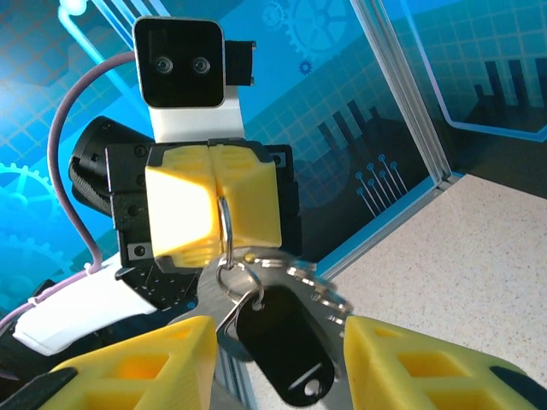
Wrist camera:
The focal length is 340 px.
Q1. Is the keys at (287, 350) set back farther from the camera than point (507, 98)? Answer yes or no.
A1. No.

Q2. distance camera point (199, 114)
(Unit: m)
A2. 0.179 meters.

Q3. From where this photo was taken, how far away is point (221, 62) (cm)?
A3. 17.1 centimeters.

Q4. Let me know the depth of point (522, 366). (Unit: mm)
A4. 472 millimeters.

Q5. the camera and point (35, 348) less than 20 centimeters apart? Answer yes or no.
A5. No.

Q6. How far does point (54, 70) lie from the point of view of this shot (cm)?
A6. 59.5 centimeters.

